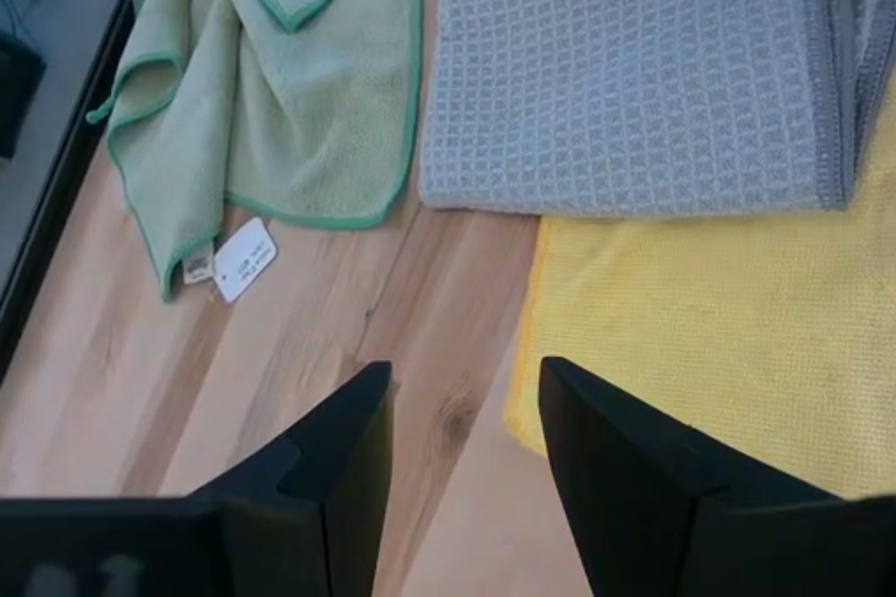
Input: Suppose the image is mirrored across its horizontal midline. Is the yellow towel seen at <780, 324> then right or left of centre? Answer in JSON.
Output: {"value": "right"}
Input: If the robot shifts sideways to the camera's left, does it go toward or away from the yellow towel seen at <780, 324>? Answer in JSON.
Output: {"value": "away from"}
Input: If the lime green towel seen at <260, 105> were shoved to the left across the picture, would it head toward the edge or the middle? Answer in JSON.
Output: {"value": "the edge"}
